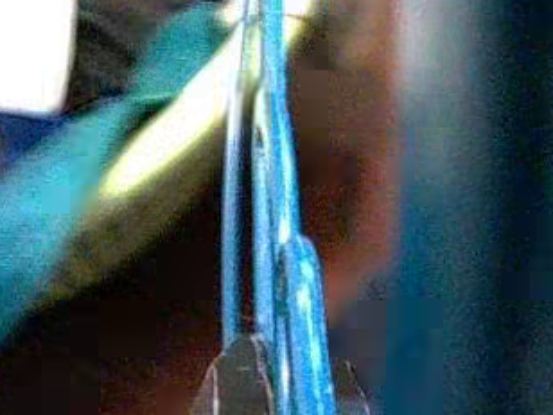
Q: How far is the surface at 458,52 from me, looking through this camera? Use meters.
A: Measured from the camera, the surface at 458,52 is 0.05 meters away.
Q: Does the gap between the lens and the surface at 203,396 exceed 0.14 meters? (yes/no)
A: No.
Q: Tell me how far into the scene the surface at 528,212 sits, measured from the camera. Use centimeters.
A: From the viewpoint of this photo, the surface at 528,212 is 5 centimeters away.
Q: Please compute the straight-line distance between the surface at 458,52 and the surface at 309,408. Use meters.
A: In the real scene, the surface at 458,52 and the surface at 309,408 are separated by 0.04 meters, point to point.
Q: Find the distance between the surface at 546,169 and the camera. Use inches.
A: The distance from the camera to the surface at 546,169 is 2 inches.
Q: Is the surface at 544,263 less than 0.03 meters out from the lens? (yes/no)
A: No.
